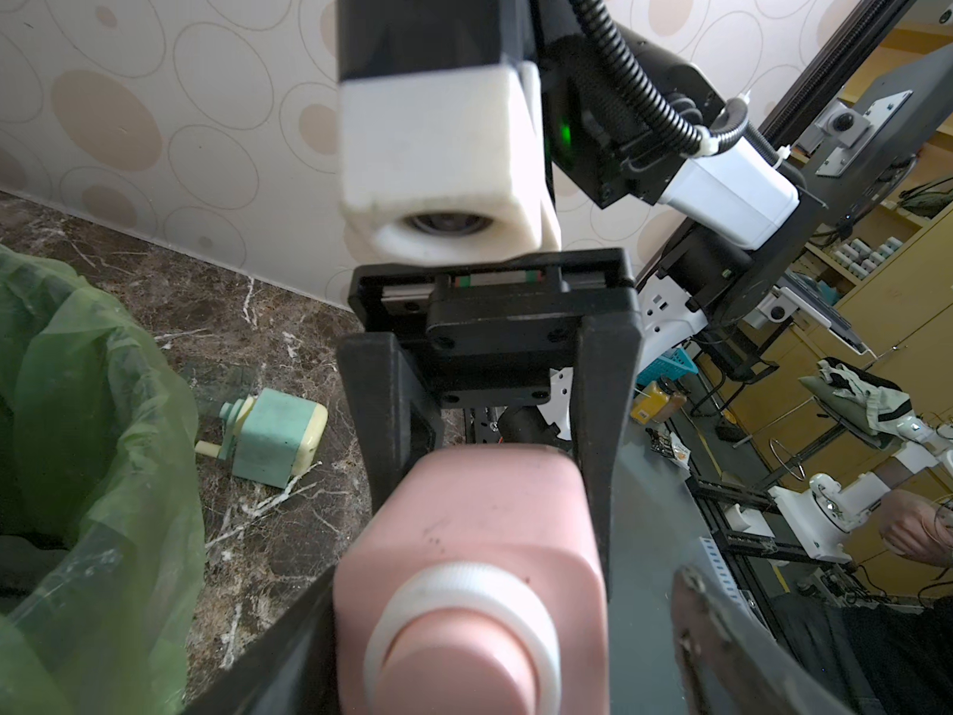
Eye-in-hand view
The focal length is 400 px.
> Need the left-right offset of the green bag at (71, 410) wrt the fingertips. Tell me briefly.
21.9 cm left, approximately.
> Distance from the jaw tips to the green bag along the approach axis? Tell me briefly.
I'd say 10.3 cm.
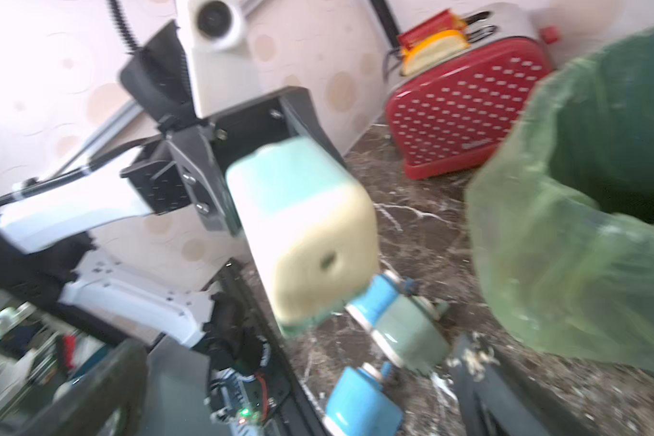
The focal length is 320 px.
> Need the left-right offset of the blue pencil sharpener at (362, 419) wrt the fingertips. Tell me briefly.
6.6 cm right, approximately.
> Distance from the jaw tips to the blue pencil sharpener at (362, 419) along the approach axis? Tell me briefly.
I'd say 14.6 cm.
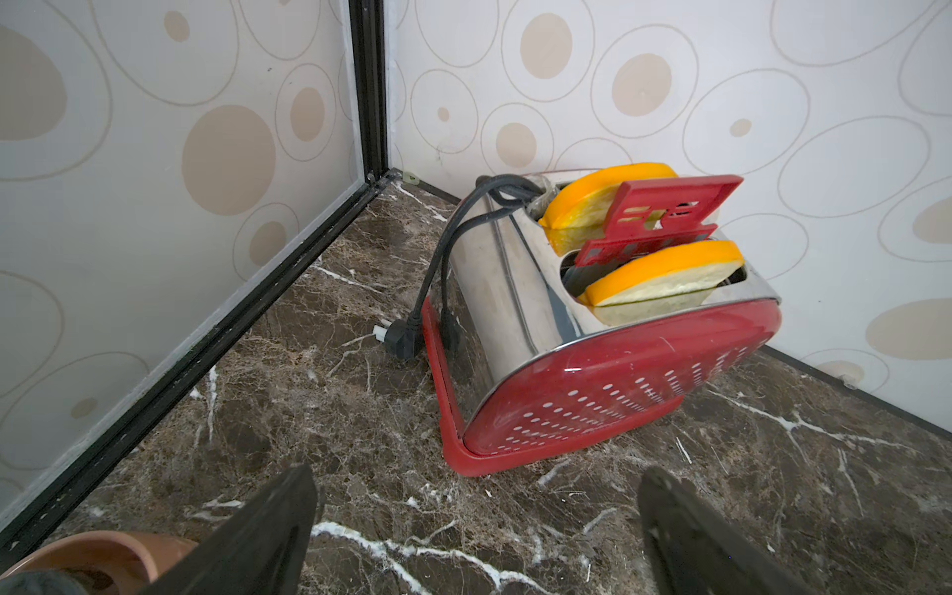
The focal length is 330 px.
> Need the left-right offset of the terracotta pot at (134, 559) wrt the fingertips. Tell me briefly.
18.5 cm left, approximately.
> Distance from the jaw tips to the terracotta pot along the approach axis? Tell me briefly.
I'd say 3.9 cm.
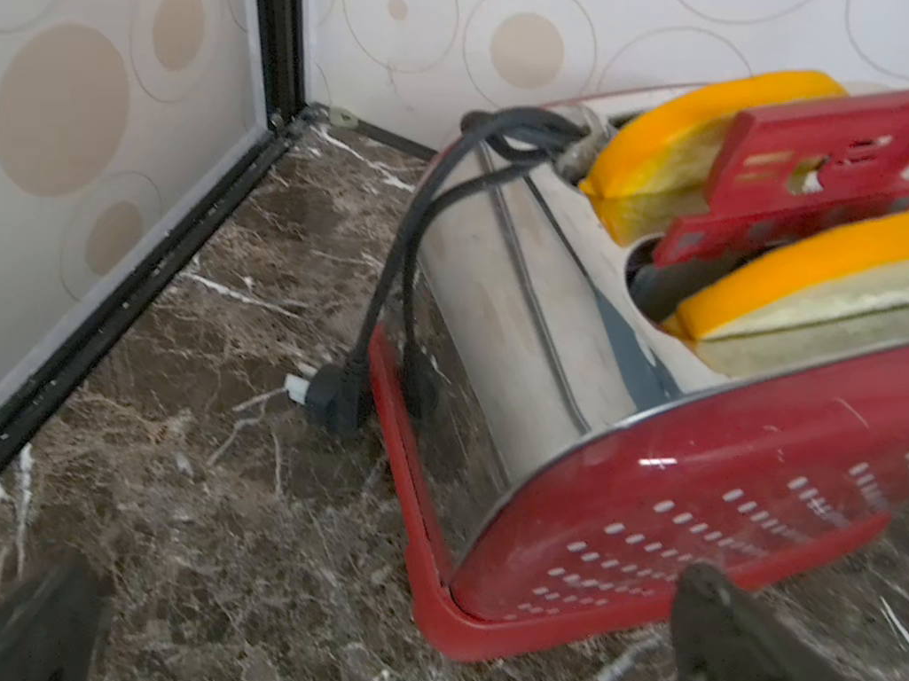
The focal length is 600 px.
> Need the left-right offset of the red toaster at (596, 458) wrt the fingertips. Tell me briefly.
6.7 cm right, approximately.
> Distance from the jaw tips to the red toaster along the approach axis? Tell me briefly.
I'd say 7.2 cm.
